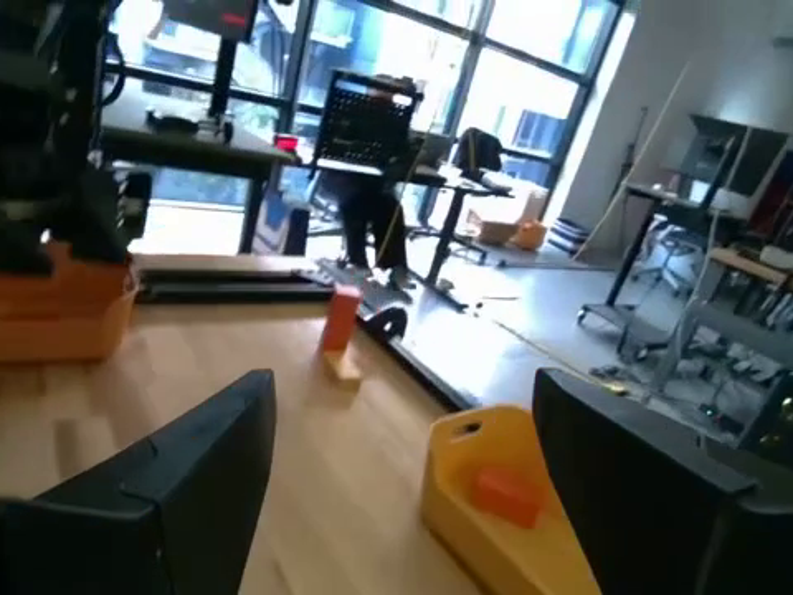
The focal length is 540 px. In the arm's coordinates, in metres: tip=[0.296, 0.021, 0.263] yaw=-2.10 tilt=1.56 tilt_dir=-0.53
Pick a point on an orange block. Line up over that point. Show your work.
Orange block: at (506, 496)
Spot straight below the gripper: below the picture
Gap right in the picture ≈ 0.180 m
Gap up in the picture ≈ 0.290 m
Picture right, in the arm's axes = (cos(yaw), sin(yaw)) = (cos(-2.10), sin(-2.10)) = (-0.505, -0.863)
Picture up, in the arm's axes = (-sin(yaw), cos(yaw)) = (0.863, -0.505)
Move = gap right × picture right + gap up × picture up = 0.180 × (-0.505, -0.863) + 0.290 × (0.863, -0.505) = (0.159, -0.302) m
Target = tip + move = (0.296, 0.021) + (0.159, -0.302) = (0.455, -0.281) m
Length of the move = √(0.159² + (-0.302)²) = 0.341 m
Lined up already (within 0.02 m)? 0.341 ≥ 0.02, so no
